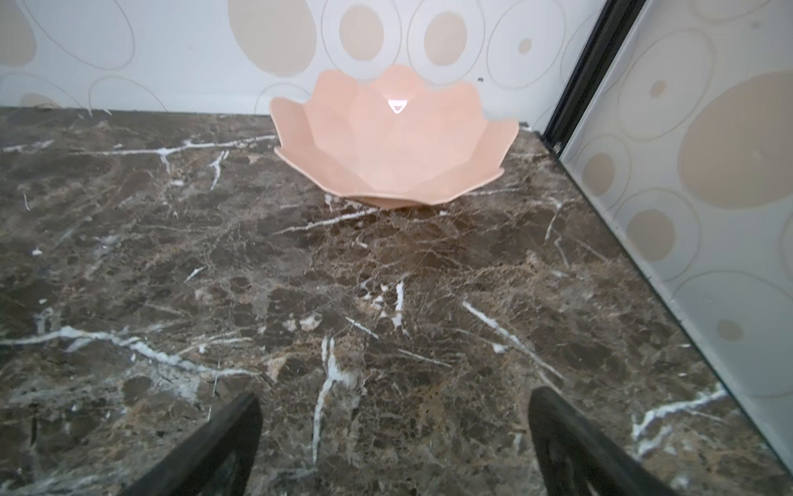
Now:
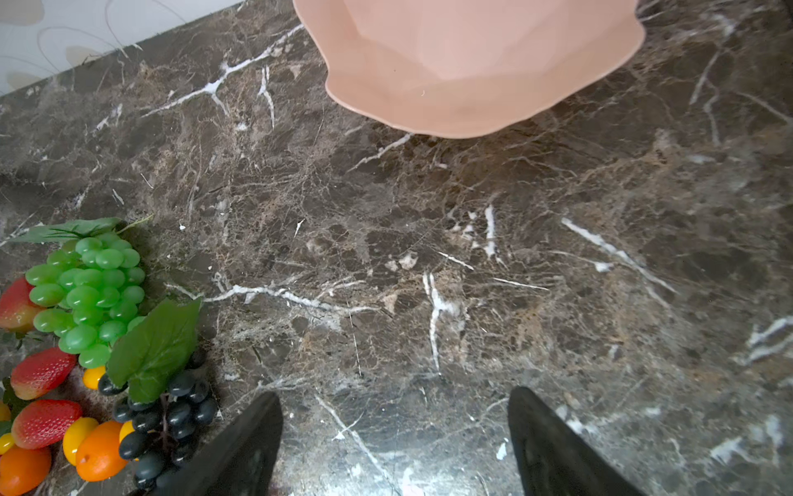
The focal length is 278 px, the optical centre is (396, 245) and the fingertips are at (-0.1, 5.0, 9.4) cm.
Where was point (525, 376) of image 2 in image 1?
[424, 475]
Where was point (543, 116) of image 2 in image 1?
[447, 226]
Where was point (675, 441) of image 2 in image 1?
out of view
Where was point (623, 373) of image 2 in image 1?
[530, 470]
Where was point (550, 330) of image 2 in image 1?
[453, 413]
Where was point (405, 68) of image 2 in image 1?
[345, 174]
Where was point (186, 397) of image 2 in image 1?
out of view
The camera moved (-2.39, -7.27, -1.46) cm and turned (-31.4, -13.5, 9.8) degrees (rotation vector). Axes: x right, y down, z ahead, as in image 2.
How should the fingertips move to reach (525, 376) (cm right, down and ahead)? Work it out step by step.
In image 1: (424, 475)
Lens distortion: small
Without the rotation = (424, 475) rotated by (31.4, 13.5, -9.8) degrees = (501, 280)
Shift in y = 280 − 376 = -96 px
Pixels from centre = 280 − 245 = 35 px
Depth = (focal length × move down − pixels from centre × move ahead) ÷ shift = (278 × (-7.27) − 35 × (-1.46)) ÷ (-96) = (-2021.06 − (-51.1)) ÷ (-96) = -1969.96 ÷ (-96) = 20.5 cm
Right of the camera ≈ 9.5 cm
Down from the camera ≈ 9.1 cm
Offset = (right, down, depth) − fingertips = (9.5, 9.1, 20.5) − (-0.1, 5.0, 9.4) = (9.6, 4.1, 11.1) cm
Between the fingers? no
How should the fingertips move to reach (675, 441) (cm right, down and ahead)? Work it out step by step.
In image 1: out of view, so can't triangulate
Depth by eye ≈ 18.0 cm
Right of the camera ≈ 18.1 cm
Down from the camera ≈ 11.9 cm
Offset = (right, down, depth) − fingertips = (18.1, 11.9, 18.0) − (-0.1, 5.0, 9.4) = (18.2, 6.9, 8.6) cm
Between the fingers? no
